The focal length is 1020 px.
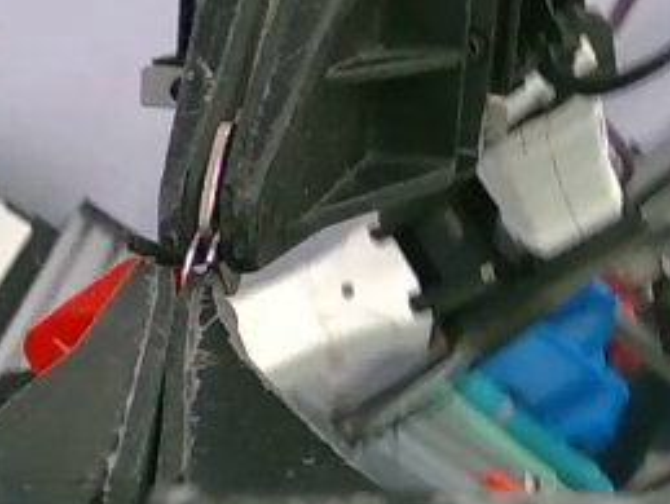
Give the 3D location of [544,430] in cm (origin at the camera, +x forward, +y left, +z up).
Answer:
(108.9, -21.1, -18.0)

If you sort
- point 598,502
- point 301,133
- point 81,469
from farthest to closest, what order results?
point 301,133 > point 81,469 > point 598,502

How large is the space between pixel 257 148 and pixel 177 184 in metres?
0.013

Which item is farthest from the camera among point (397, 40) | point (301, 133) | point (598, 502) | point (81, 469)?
point (397, 40)

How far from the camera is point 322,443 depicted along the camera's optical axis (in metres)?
0.086

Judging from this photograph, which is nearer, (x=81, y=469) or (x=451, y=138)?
(x=81, y=469)

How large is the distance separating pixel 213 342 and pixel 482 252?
0.450 meters

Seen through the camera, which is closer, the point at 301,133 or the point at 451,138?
the point at 301,133

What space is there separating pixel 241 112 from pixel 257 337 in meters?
0.402

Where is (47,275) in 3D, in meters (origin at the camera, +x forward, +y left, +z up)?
(0.776, 0.223, -0.018)

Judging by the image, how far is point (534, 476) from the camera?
103.3cm

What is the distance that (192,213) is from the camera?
0.143 m

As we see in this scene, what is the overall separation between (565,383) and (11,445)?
104.4 centimetres

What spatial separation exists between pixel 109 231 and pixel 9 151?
10.7cm

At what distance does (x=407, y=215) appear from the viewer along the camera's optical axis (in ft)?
1.856

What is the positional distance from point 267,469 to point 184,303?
49 millimetres

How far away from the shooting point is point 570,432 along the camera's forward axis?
1115mm

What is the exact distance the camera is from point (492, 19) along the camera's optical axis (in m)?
0.201

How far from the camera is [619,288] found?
56.63 inches

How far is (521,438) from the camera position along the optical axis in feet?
3.471

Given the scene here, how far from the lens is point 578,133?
0.452 m

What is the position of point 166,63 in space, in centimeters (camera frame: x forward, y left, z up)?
(22.2, 3.7, 4.2)
